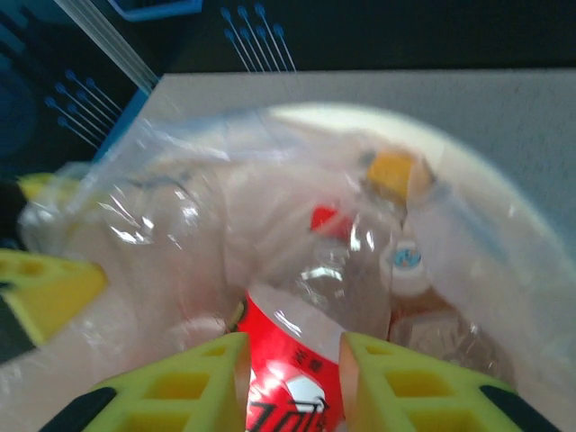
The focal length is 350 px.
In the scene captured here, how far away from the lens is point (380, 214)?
0.168m

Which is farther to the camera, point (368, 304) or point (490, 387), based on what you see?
point (368, 304)

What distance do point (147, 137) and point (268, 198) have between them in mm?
69

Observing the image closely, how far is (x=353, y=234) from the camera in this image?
16.9 cm

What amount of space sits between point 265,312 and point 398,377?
8.8 centimetres

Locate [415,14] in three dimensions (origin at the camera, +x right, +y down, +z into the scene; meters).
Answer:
(0.172, -0.279, 0.475)

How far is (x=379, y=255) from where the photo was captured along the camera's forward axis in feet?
0.550

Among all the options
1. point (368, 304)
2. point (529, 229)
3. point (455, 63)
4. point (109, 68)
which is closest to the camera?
point (529, 229)

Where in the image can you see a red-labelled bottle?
(281, 328)

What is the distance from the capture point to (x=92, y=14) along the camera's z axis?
2.394 ft

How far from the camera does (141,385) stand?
6.4 centimetres

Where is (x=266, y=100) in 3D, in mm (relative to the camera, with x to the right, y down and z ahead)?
(-42, -221, 653)

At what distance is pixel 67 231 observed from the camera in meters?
0.184

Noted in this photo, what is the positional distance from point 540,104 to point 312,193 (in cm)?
42.1

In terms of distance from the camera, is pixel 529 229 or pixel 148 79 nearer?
pixel 529 229

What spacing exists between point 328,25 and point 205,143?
0.463m

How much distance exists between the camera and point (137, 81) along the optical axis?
857 mm

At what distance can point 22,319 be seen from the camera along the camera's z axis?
0.474 feet
